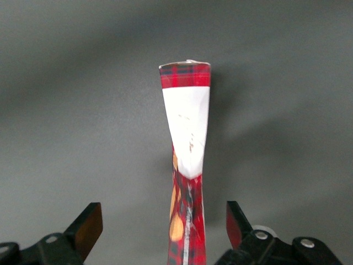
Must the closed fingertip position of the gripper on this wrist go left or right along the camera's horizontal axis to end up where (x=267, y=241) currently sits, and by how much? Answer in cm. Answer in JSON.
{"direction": "right", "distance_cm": 5.3}

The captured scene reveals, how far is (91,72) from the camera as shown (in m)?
0.27

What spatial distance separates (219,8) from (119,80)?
14.6cm

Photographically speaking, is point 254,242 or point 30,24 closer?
point 254,242

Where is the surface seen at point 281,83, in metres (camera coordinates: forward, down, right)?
(0.253, -0.062, 0.122)

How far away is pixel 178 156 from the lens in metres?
0.18

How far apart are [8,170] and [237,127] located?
334mm

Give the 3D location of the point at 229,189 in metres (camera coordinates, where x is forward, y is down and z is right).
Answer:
(0.286, 0.072, 0.069)

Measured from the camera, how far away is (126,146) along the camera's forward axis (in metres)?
0.29

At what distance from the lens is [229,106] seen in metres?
0.27

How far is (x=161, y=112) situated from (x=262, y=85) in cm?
12.9

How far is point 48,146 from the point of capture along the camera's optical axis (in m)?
0.30

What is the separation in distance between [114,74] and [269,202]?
264 mm

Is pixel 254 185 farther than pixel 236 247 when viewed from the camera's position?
Yes

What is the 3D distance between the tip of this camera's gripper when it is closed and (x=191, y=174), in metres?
0.03

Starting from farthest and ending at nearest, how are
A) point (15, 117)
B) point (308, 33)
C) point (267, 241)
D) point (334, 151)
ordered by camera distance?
point (15, 117) → point (334, 151) → point (308, 33) → point (267, 241)

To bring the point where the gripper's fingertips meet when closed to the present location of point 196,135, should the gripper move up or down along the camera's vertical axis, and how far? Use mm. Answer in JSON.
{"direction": "up", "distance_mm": 52}

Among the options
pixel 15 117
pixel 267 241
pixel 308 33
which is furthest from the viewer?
pixel 15 117

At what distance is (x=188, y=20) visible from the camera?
0.817ft

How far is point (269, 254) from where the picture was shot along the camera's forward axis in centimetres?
9.2

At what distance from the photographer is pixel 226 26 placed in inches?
9.71

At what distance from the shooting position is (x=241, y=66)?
25.4 centimetres

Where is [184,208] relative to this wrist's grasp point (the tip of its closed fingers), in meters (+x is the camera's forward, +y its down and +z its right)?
(0.025, 0.012, 0.018)

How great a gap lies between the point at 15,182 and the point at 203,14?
35.1 cm

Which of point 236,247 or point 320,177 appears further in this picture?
point 320,177

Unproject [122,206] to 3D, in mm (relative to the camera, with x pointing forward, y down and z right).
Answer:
(307, 103, -80)

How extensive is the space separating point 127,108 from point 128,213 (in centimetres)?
15.1
